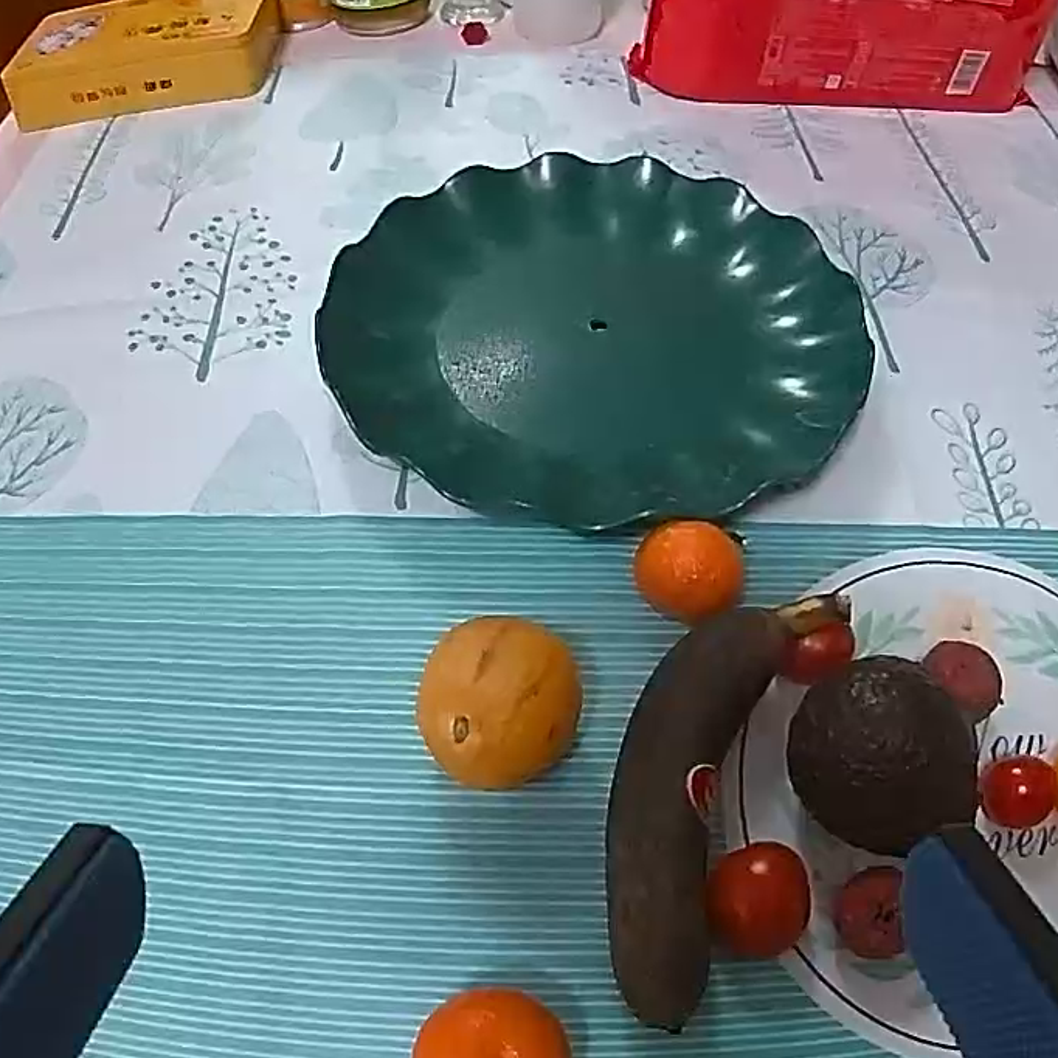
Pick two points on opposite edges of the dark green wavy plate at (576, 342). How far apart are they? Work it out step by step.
Physical size ~ 23.9 cm
Opposite edges: (315, 332), (872, 353)
Apparent size = sqrt((872 - 315)**2 + (353 - 332)**2) = 557 px
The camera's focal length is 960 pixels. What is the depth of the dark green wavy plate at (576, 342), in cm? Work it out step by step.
Distance = focal length * physical size / apparent size = 960 * 23.9 / 557 = 41.2 cm
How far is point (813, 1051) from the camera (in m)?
0.267
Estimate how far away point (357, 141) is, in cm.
51.5
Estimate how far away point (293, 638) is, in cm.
34.6
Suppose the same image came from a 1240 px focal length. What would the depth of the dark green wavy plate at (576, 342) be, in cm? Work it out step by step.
Distance = focal length * physical size / apparent size = 1240 * 23.9 / 557 = 53.2 cm
